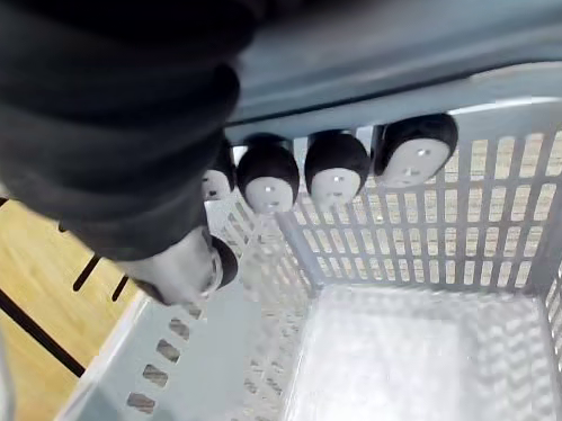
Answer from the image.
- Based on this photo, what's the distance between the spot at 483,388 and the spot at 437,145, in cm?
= 28.4
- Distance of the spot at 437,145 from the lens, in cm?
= 7.7
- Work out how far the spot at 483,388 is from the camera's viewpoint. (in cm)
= 27.7
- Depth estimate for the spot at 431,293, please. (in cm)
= 33.7
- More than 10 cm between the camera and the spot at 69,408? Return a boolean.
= true
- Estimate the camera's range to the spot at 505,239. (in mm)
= 269
